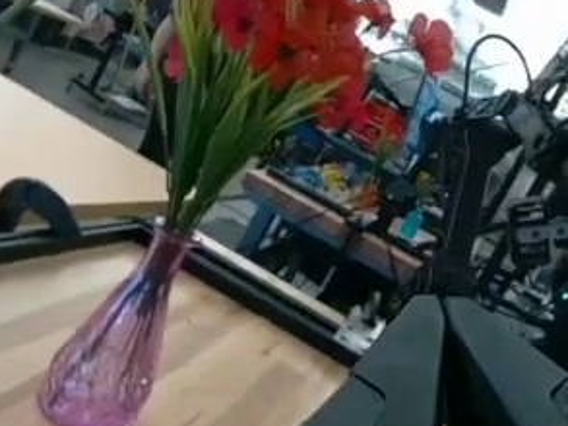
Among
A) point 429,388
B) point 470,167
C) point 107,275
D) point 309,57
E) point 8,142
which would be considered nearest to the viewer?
point 429,388

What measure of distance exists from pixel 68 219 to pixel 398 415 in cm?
66.1

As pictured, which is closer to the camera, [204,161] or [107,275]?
[204,161]

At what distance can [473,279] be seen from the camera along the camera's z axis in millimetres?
734

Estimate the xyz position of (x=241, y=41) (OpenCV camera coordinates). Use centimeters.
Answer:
(-2.1, -9.0, 33.9)

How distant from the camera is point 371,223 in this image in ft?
6.14

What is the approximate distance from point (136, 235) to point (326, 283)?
1.22m

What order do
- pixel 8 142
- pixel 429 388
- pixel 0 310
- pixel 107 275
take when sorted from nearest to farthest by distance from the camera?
pixel 429 388, pixel 0 310, pixel 107 275, pixel 8 142

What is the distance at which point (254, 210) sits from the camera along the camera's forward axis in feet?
6.60

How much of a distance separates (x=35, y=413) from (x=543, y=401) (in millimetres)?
428

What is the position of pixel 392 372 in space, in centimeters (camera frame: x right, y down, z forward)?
(1.3, 1.9, 7.3)

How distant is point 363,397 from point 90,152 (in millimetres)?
1138

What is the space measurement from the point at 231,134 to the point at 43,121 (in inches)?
35.71

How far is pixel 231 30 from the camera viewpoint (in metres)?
0.34

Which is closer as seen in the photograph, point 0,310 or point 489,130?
point 0,310

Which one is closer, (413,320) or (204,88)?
(413,320)

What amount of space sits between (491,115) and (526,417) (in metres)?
0.78

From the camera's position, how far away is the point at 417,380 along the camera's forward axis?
0.232ft

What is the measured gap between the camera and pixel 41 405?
0.44m

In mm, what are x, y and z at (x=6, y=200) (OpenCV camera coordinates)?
(-283, -13, 708)

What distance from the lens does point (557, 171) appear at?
1.844 ft

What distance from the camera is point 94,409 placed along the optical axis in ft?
1.41

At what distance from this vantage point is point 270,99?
1.221 ft
